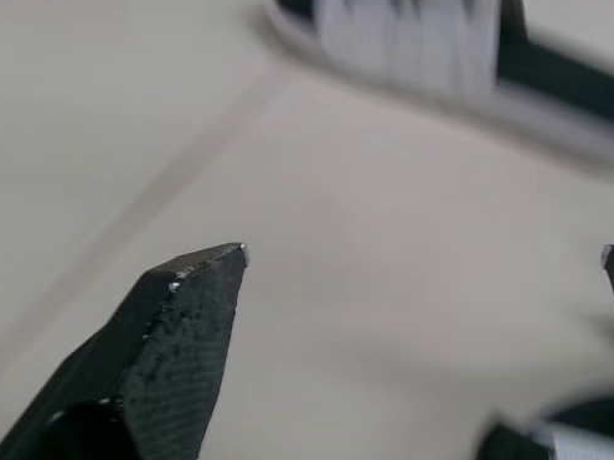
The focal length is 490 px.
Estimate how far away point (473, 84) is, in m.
0.29
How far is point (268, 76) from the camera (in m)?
0.31
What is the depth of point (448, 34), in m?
0.28
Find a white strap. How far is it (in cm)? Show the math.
Position in the image: (407, 9)
Edges: (316, 9), (499, 20)
Apparent span = √((499 − 316)² + (20 − 9)²) = 183 px
Actual span ≈ 11.1 cm
Distance = focal length × actual span ÷ apparent span = 490 × 11.1 ÷ 183 = 29.7 cm
